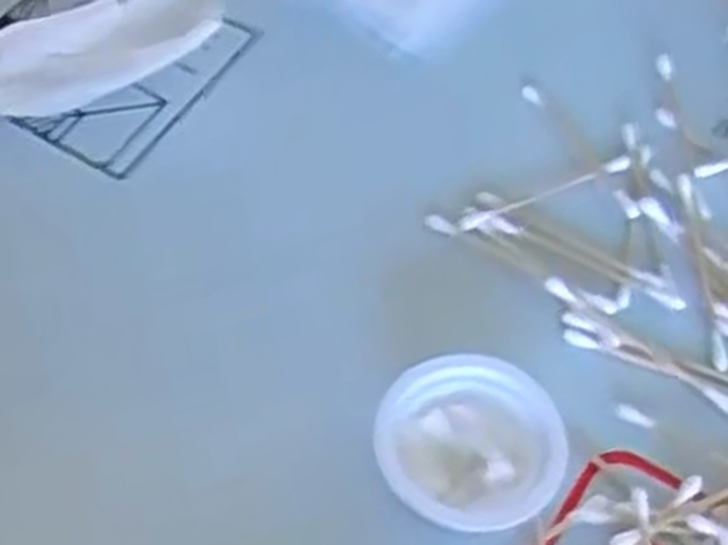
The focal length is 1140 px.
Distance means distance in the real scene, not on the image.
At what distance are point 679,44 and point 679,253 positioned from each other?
0.096 metres

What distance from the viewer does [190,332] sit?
0.384m

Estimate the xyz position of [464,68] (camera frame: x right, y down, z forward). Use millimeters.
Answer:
(39, -79, 445)

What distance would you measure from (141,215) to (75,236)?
0.082ft

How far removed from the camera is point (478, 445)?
34.2 cm

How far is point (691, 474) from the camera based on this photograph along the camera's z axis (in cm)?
35.7

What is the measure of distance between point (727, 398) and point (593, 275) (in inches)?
2.35

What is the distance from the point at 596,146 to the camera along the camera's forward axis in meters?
0.431

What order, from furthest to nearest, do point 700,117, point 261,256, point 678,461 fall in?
point 700,117
point 261,256
point 678,461

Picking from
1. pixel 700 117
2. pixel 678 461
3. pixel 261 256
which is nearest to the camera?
pixel 678 461

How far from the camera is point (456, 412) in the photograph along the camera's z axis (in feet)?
1.148

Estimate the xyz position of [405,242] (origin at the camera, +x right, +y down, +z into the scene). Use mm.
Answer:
(14, -10, 405)

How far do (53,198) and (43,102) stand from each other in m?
0.038

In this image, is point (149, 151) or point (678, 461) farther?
point (149, 151)

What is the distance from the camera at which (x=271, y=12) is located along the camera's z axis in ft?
1.520

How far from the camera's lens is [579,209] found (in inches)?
16.35

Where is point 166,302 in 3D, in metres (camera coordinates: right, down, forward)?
(-0.068, 0.010, 0.391)

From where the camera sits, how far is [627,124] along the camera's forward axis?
435 mm

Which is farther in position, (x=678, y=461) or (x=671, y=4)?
(x=671, y=4)

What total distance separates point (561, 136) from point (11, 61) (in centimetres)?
20.7

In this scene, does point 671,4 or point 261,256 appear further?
point 671,4

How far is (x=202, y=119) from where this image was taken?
43.7 centimetres

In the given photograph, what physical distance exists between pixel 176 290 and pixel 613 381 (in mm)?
150
